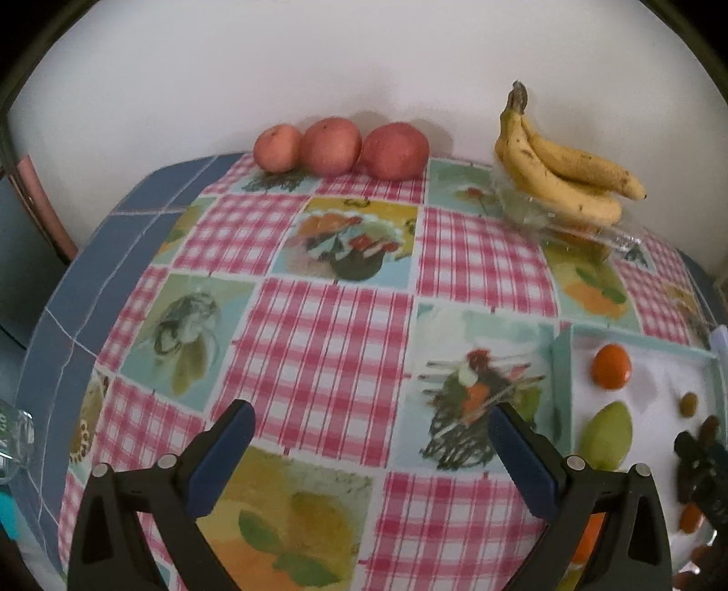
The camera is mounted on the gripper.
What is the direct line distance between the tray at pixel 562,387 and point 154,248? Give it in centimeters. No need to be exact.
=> That's roughly 43 centimetres.
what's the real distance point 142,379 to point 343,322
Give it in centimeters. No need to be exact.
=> Estimated: 18 centimetres.
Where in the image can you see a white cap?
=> There isn't a white cap in this view.
